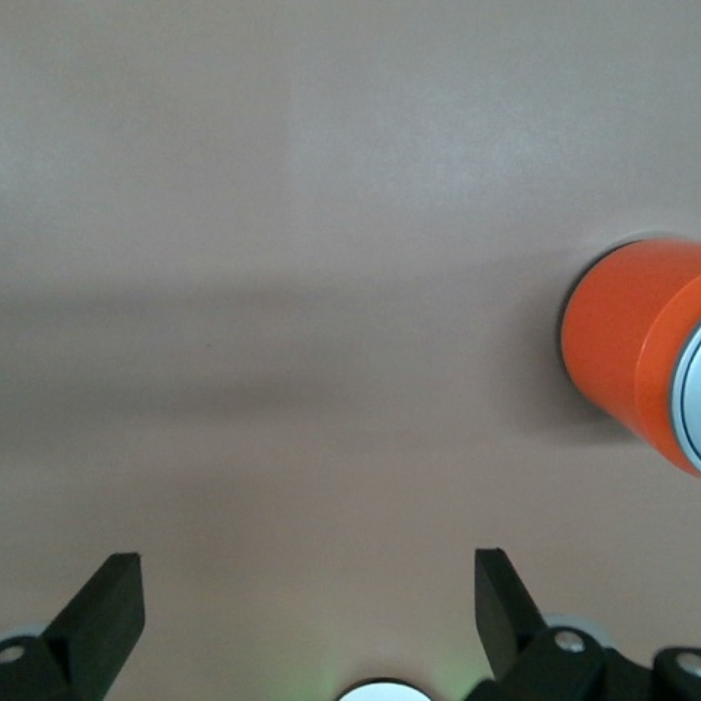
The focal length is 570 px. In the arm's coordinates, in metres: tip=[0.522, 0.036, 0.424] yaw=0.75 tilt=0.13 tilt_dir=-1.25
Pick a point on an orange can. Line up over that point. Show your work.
Orange can: pixel (685, 335)
Spot straight below the gripper: (355, 313)
Gap right in the image ≈ 0.231 m
Gap up in the image ≈ 0.017 m (measured in the arm's xy plane; from this camera angle, the point appears below the landing spot)
Image right, in the arm's axes = (cos(yaw), sin(yaw)) = (cos(0.75), sin(0.75)) = (0.732, 0.682)
Image up, in the arm's axes = (-sin(yaw), cos(yaw)) = (-0.682, 0.732)
Move = gap right * image right + gap up * image up = 0.231 * (0.732, 0.682) + 0.017 * (-0.682, 0.732) = (0.157, 0.170) m
Goal = tip + move = (0.522, 0.036) + (0.157, 0.170) = (0.679, 0.206) m
Length of the move = sqrt(0.157^2 + 0.170^2) = 0.231 m
Lined up to begin with (within 0.02 m)? 0.231 >= 0.02, so no
